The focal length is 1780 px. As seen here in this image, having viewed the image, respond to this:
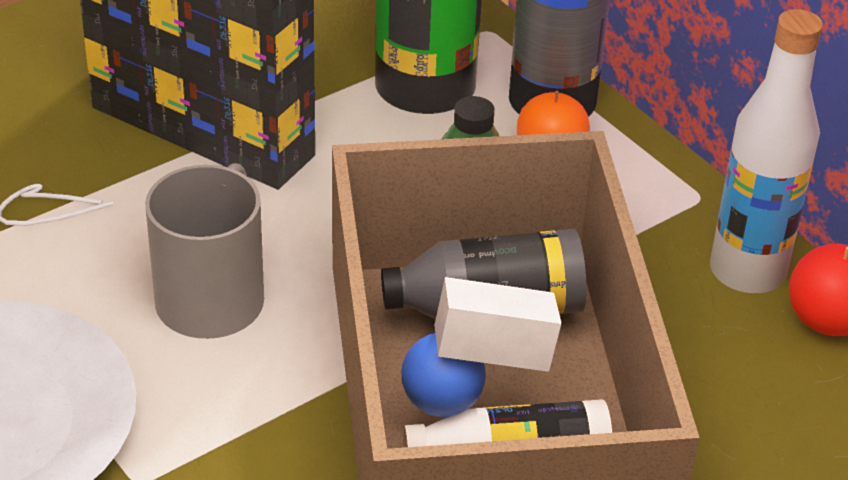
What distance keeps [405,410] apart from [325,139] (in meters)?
0.31

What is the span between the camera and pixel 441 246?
50.07 inches

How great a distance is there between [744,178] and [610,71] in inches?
25.61

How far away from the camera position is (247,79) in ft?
4.49

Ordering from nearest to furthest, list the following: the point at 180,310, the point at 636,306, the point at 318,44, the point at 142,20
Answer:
the point at 636,306
the point at 180,310
the point at 142,20
the point at 318,44

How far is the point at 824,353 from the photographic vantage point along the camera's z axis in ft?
4.30

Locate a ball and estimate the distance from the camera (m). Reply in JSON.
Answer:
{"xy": [440, 380], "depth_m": 1.167}

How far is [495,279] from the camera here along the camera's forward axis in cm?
125.9

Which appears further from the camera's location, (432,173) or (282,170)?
(282,170)

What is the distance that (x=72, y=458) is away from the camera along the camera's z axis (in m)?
1.20

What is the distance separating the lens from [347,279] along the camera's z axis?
120.1 centimetres

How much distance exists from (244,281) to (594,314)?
26.3 centimetres

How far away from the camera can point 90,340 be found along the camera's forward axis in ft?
4.18

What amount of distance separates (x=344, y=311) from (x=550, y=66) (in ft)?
1.07

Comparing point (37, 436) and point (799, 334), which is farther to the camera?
point (799, 334)

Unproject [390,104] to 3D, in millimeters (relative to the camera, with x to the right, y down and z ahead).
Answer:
(-29, -116, 1515)

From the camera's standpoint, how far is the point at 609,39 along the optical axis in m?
1.91

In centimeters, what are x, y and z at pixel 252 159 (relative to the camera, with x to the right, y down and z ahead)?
(-13.7, -6.4, 142.2)
